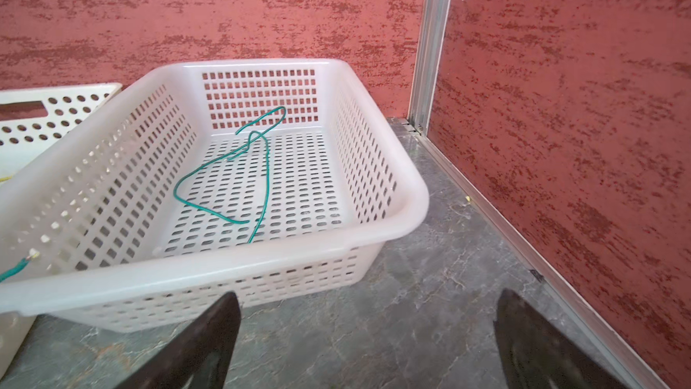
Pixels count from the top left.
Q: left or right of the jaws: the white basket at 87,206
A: Left.
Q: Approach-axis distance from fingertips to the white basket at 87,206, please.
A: 10 cm.
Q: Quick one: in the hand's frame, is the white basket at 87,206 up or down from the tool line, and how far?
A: 3 cm down.
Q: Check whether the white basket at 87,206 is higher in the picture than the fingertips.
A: Yes.
